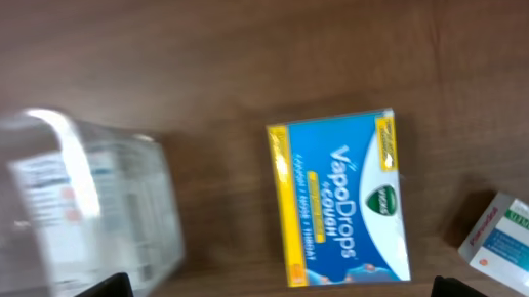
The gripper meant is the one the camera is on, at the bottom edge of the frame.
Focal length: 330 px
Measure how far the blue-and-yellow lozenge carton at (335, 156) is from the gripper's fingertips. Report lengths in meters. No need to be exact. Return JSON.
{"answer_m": 0.13}
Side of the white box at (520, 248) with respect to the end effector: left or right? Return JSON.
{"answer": "right"}
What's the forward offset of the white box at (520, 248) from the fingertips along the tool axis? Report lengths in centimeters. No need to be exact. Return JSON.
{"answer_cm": 9}
